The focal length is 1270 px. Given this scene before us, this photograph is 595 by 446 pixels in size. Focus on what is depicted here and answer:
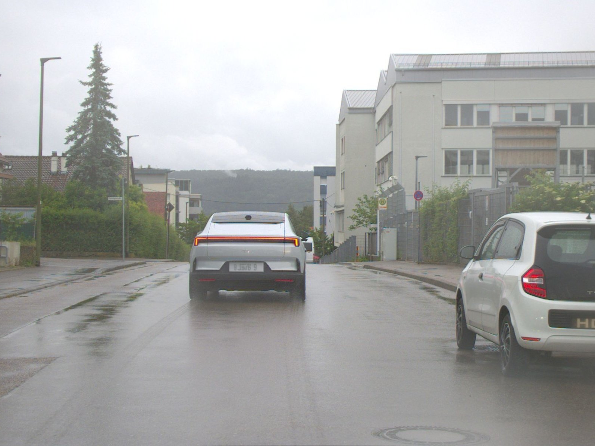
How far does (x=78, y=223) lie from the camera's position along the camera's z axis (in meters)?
62.9

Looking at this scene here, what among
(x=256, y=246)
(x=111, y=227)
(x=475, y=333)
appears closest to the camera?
(x=475, y=333)

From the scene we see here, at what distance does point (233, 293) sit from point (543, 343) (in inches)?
377

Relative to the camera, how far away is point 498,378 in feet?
38.5

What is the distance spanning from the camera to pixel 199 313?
59.2ft

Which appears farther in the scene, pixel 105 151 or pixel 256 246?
pixel 105 151

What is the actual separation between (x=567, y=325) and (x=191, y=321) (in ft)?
21.3

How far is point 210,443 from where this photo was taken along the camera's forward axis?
26.7 ft

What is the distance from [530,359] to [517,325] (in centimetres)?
43

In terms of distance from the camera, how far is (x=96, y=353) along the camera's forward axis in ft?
42.4

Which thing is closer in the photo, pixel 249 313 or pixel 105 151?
pixel 249 313

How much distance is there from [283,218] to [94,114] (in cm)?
4828

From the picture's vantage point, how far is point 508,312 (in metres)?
11.9

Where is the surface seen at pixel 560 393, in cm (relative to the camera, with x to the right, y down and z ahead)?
(235, 151, 1137)

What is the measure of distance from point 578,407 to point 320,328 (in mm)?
4862

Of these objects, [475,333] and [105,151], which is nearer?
[475,333]

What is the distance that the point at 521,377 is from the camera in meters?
11.6

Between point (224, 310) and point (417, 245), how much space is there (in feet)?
120

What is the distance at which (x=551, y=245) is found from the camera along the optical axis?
38.1 ft

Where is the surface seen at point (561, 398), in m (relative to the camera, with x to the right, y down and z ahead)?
(2.36, 1.56, 11.42)

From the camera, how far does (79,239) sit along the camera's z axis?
62.7 meters

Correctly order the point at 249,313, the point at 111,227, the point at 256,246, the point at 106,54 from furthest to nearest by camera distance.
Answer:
1. the point at 106,54
2. the point at 111,227
3. the point at 256,246
4. the point at 249,313

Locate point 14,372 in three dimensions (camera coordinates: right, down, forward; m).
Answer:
(-2.57, 1.35, 11.60)
